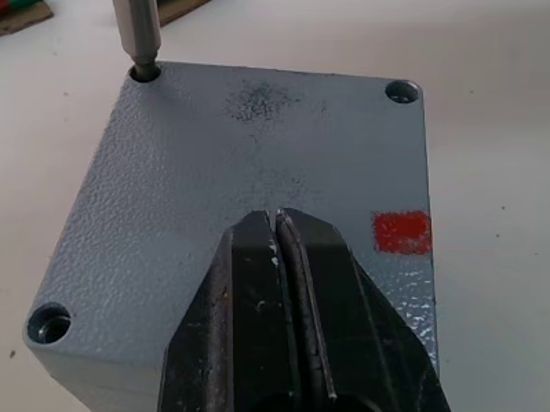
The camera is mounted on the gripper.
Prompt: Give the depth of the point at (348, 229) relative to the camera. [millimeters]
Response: It's about 108 millimeters away.

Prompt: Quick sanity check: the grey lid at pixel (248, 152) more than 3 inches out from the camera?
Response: Yes

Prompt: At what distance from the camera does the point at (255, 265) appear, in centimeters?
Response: About 8.1 centimeters from the camera.

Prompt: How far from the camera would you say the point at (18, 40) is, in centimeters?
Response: Maybe 22.1 centimeters.

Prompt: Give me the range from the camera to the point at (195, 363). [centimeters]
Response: Close to 6.4 centimeters.

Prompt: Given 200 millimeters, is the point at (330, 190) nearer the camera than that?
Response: Yes

